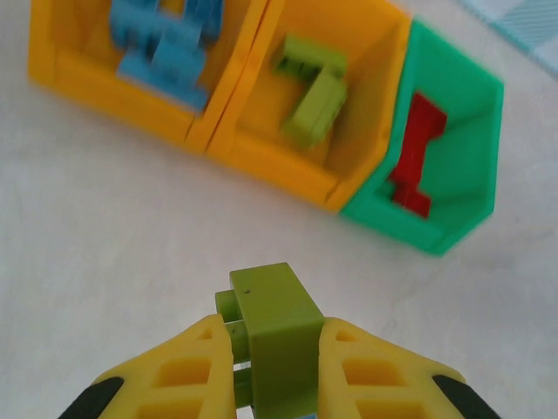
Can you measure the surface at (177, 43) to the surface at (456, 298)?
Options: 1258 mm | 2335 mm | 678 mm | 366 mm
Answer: 366 mm
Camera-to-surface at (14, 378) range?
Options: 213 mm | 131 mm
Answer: 213 mm
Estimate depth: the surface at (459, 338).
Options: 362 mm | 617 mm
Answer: 362 mm
